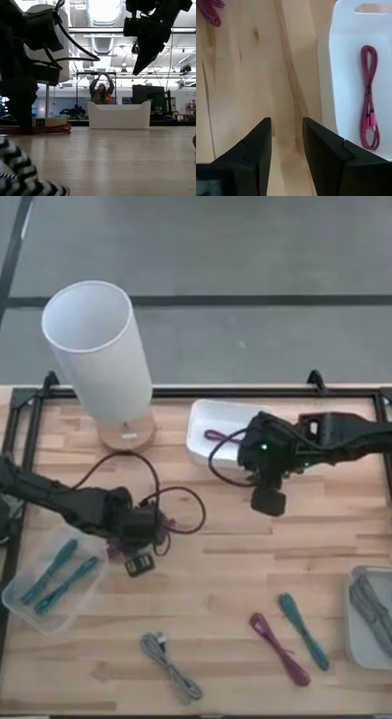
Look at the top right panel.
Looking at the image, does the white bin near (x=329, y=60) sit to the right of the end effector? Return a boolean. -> true
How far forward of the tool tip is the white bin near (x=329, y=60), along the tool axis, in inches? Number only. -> 4.9
